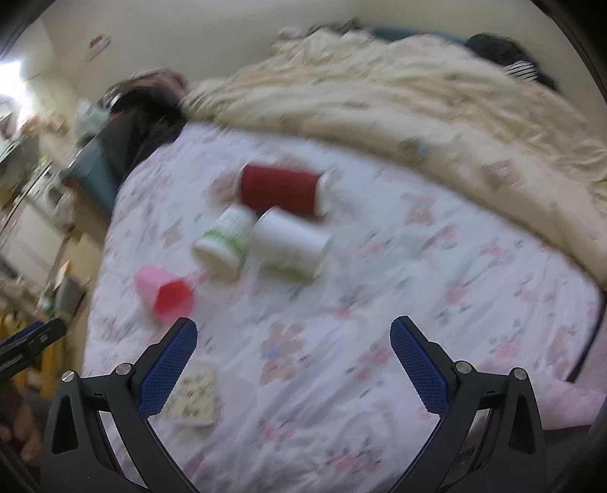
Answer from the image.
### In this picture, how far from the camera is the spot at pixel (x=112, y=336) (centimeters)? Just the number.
28.7

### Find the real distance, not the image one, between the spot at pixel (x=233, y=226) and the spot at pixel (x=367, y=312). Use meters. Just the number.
0.195

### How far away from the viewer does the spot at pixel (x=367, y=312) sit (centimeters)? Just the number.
23.9

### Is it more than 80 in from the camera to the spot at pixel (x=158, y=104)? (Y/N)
N

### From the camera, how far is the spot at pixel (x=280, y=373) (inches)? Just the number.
8.4

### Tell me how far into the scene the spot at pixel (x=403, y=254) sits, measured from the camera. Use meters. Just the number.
0.262

